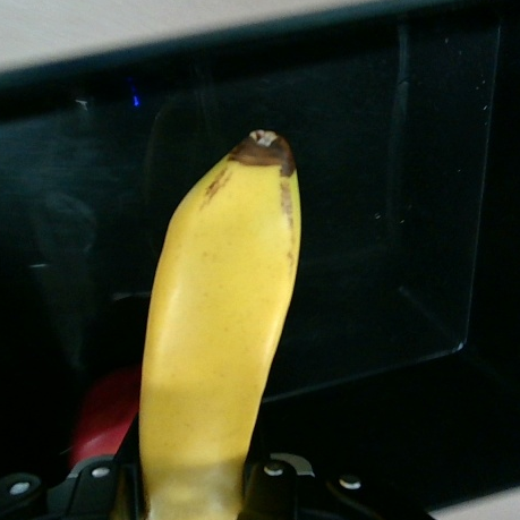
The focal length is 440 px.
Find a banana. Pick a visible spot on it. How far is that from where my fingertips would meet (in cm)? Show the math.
Where the fingertips would meet: pixel (199, 436), depth ≈ 16.4 cm
Banana: pixel (229, 258), depth ≈ 10.2 cm
Forward = object depth - fingertip depth = 10.2 - 16.4 = -6.2 cm
Right of the fingertips ≈ 1.1 cm
Down from the fingertips ≈ -6.5 cm
Distance = √(forward² + right² + down²) = √((-6.2)² + 1.1² + (-6.5)²) = 9.0 cm
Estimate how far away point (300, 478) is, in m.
0.12
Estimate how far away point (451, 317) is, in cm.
30.5
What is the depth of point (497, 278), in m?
0.28
